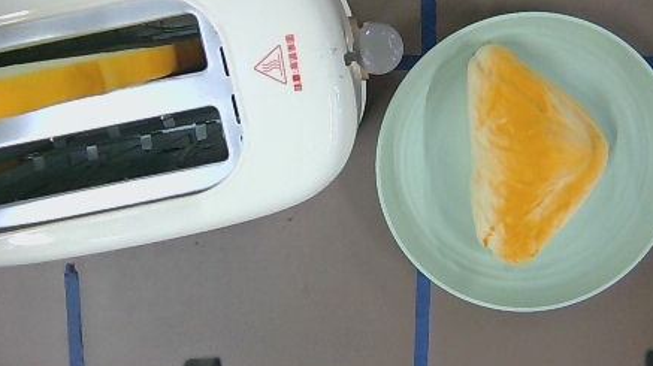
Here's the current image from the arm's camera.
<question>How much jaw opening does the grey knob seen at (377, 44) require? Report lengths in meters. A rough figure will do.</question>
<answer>0.02 meters</answer>
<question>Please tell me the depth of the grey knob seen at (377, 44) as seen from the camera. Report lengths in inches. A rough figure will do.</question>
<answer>13 inches</answer>
